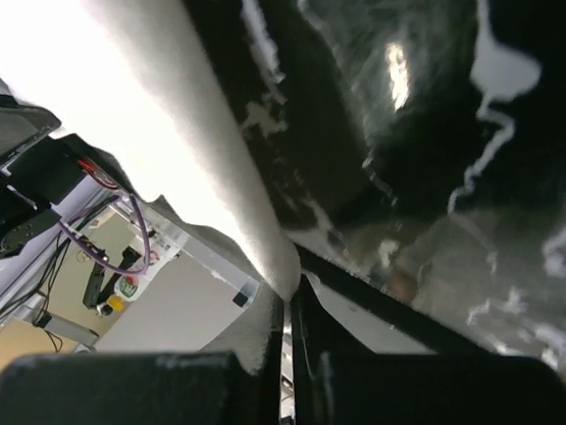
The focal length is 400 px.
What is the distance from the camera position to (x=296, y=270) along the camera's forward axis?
0.412 feet

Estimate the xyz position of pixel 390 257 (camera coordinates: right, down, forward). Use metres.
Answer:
(0.030, 0.013, 0.110)

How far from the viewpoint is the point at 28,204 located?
0.42m

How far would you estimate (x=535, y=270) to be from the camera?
0.07m

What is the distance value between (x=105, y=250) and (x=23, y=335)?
62.2 centimetres

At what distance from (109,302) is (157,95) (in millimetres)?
1007

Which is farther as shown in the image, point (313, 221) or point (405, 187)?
point (313, 221)

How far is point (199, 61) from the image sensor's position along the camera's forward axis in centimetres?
8.0

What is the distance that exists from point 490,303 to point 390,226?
0.03 m

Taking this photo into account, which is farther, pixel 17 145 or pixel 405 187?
pixel 17 145

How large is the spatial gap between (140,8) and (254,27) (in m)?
0.02

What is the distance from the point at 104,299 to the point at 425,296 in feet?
4.97

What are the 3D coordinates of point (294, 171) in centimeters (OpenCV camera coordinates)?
(0.3, -1.1, 10.6)

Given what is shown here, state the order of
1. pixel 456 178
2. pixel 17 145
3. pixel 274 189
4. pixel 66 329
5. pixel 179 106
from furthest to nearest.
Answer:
pixel 66 329 > pixel 17 145 > pixel 274 189 > pixel 179 106 > pixel 456 178

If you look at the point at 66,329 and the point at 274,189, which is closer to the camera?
the point at 274,189

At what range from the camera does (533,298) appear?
7.7cm

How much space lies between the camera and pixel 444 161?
0.06 metres

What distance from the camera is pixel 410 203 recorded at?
79mm

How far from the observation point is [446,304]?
0.365 ft

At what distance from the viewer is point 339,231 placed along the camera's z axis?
121 mm

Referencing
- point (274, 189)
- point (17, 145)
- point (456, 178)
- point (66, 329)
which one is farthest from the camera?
point (66, 329)

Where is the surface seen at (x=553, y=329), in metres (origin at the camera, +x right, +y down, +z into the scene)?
(0.058, 0.025, 0.082)

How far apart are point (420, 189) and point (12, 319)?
2.999 feet
